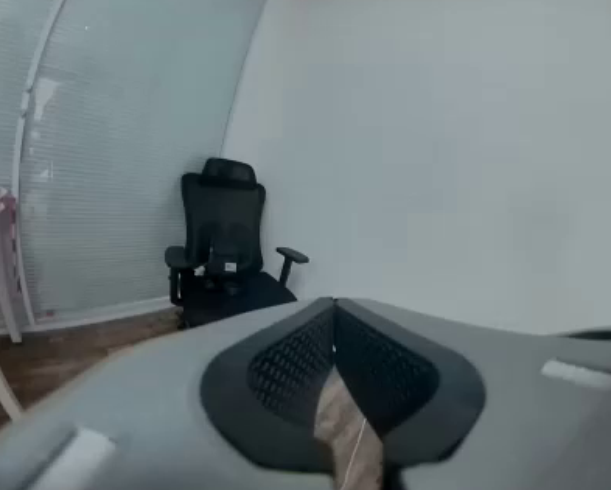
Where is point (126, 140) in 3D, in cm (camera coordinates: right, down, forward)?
(-92.8, -47.0, 97.8)

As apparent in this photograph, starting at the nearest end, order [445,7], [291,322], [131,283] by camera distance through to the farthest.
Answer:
[291,322], [445,7], [131,283]

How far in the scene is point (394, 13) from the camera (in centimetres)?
82.8

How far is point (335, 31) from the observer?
1.05m

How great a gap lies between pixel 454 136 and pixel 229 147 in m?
1.31

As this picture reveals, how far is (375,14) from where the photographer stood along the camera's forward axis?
2.913 ft

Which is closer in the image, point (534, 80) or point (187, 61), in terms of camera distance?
point (534, 80)

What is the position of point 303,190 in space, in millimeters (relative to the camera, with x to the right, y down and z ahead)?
(-12, -317, 1356)

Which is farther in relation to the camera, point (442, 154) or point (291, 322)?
point (442, 154)

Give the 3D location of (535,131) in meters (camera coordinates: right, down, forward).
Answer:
(0.947, -0.412, 0.617)

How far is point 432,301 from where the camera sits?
1016mm

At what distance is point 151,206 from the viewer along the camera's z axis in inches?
48.33

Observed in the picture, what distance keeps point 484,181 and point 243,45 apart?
5.299 ft

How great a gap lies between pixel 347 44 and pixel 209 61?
0.84 metres

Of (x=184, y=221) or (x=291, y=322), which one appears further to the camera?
(x=184, y=221)

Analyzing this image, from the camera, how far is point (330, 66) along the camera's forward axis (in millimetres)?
1116

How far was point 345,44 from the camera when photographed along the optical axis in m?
1.03

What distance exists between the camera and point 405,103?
92.3 centimetres

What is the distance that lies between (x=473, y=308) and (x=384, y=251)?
1.608 feet

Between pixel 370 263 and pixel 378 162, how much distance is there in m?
0.51

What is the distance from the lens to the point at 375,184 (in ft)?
3.58

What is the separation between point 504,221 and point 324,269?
939 millimetres

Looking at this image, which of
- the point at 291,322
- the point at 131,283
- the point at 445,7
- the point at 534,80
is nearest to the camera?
the point at 291,322
